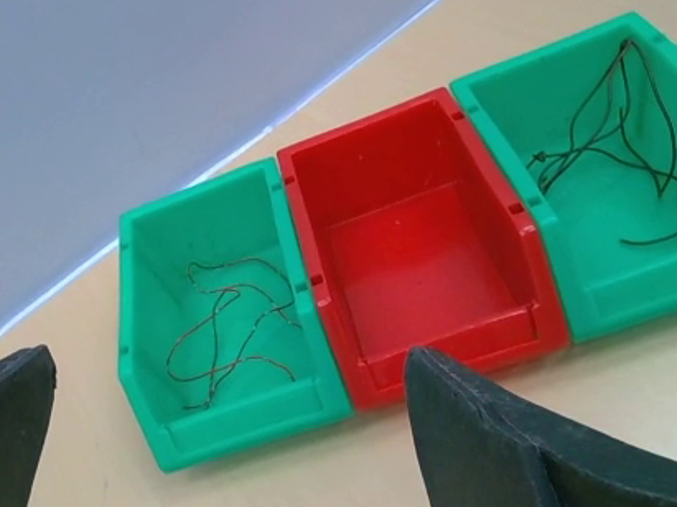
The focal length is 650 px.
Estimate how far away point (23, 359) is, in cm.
13.4
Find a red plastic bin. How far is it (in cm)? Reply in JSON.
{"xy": [422, 247], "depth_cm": 44.0}
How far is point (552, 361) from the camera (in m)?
0.36
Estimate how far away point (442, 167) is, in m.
0.45
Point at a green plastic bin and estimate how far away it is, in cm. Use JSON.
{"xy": [616, 283], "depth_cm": 32.7}
